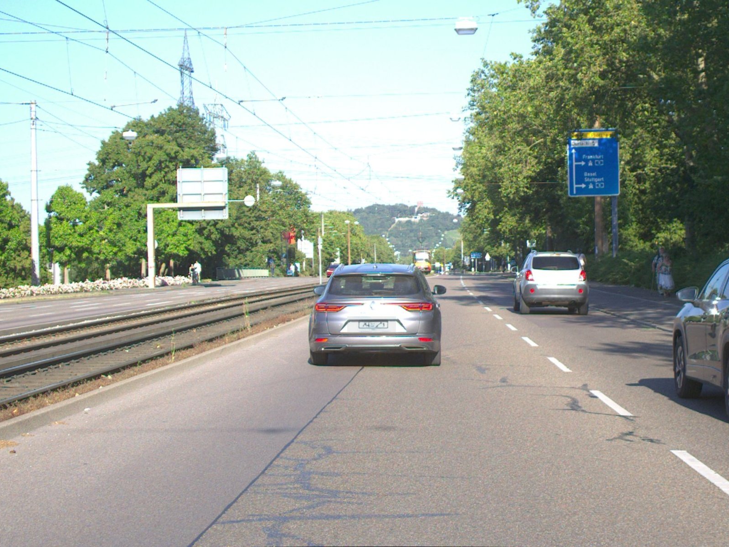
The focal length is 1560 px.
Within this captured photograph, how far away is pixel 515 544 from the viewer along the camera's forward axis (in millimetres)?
8385

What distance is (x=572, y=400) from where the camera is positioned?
1733cm

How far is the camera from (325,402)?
1663 centimetres

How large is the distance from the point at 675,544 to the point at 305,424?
6.40 m

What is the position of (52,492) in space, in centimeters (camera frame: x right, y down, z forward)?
(-206, 143, 1030)

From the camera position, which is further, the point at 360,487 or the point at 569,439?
the point at 569,439

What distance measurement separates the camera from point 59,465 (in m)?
11.4

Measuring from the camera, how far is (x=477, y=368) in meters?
21.9

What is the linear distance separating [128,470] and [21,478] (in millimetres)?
791

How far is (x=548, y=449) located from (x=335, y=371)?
8.71 m

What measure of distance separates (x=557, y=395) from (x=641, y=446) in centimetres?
474

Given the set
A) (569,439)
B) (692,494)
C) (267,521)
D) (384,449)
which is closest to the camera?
(267,521)

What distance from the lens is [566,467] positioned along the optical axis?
38.1ft

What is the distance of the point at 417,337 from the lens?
67.0 feet

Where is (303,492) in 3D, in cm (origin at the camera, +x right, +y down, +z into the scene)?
(-40, 143, 1032)

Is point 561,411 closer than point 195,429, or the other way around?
point 195,429

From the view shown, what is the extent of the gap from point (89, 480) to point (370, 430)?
12.8 feet

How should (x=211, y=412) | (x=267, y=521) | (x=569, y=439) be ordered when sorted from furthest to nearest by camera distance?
(x=211, y=412)
(x=569, y=439)
(x=267, y=521)

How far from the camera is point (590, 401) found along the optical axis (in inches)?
682

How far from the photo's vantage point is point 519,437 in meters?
13.6

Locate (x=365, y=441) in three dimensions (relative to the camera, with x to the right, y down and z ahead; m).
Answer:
(0.01, 1.40, 13.18)

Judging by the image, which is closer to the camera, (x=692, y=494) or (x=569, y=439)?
(x=692, y=494)

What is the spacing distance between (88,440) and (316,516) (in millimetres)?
4279
